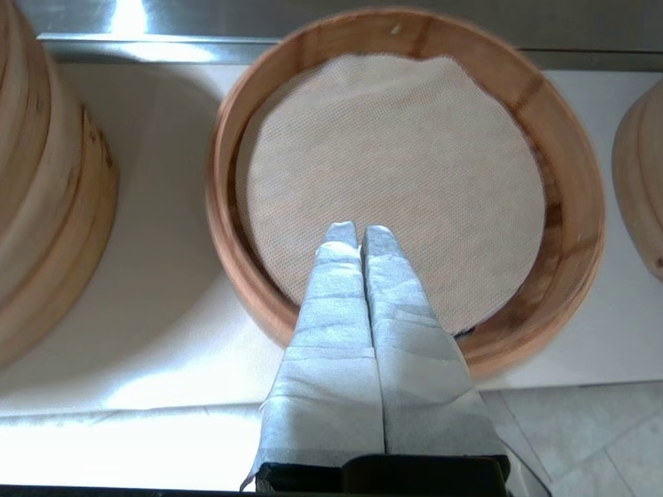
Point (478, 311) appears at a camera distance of 311 mm.
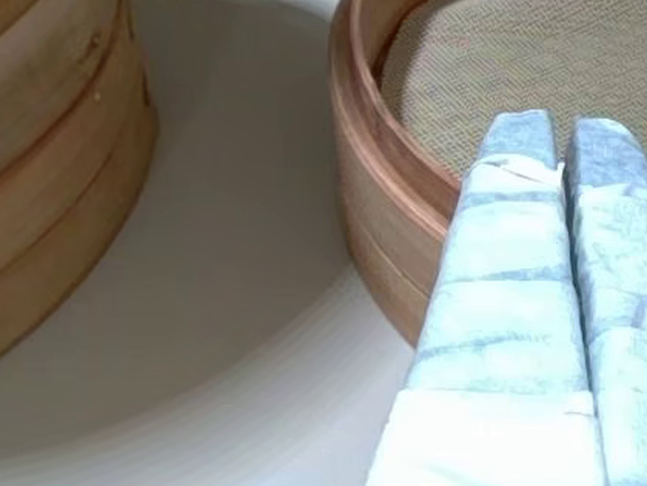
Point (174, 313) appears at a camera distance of 372 mm.
